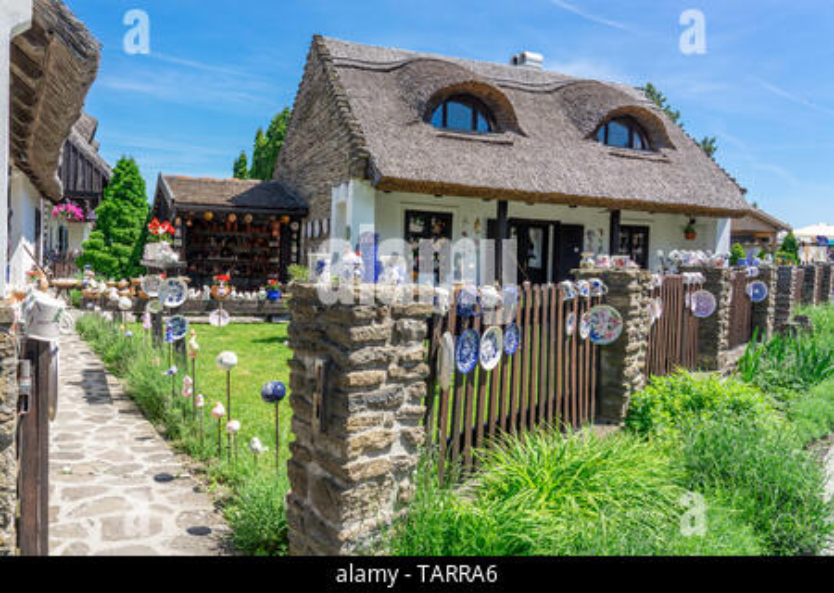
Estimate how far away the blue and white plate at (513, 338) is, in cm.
397.4
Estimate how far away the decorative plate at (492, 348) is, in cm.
368.8
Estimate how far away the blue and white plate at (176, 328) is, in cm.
547.7
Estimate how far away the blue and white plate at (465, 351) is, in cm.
347.5
